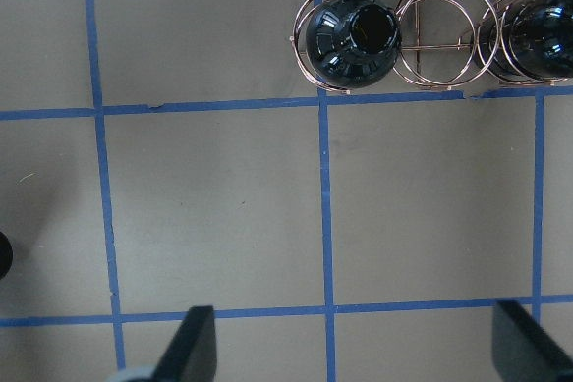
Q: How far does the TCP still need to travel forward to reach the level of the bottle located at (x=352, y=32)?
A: 0.087 metres
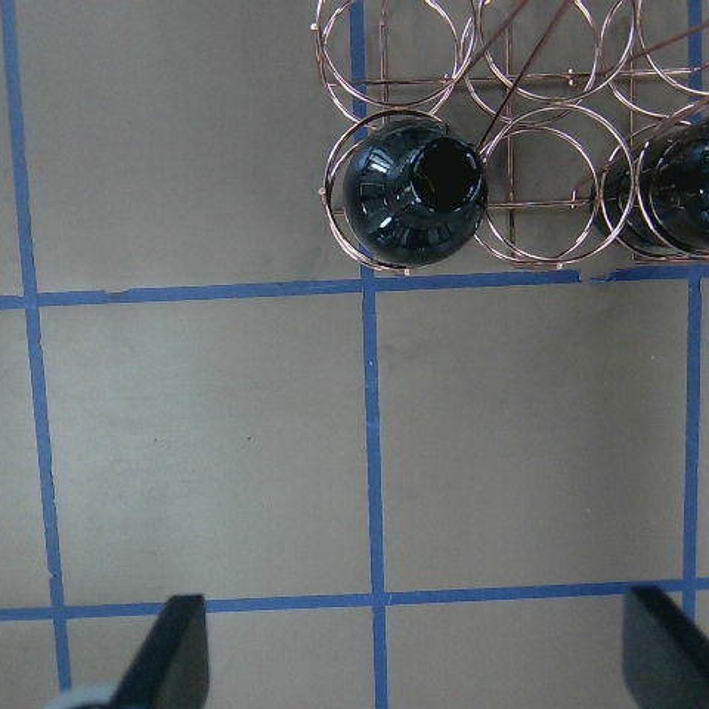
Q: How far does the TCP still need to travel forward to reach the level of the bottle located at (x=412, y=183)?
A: 0.087 metres
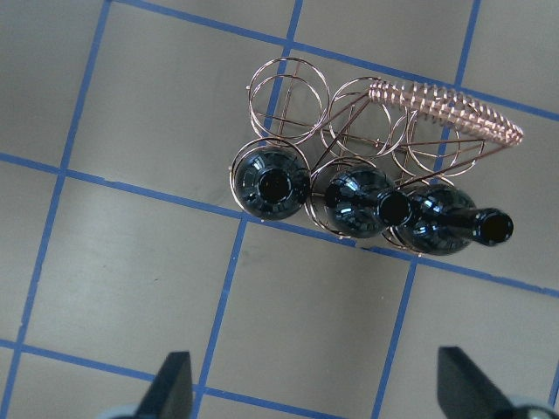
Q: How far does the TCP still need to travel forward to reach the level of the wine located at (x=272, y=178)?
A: 0.129 metres
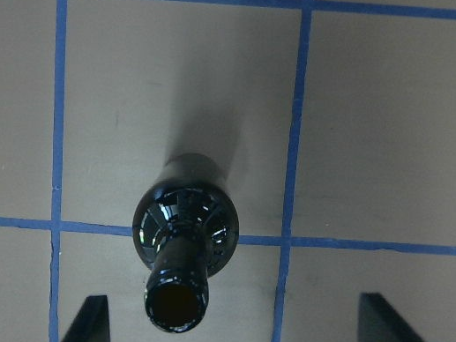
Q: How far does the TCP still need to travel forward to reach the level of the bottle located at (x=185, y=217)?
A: 0.094 metres
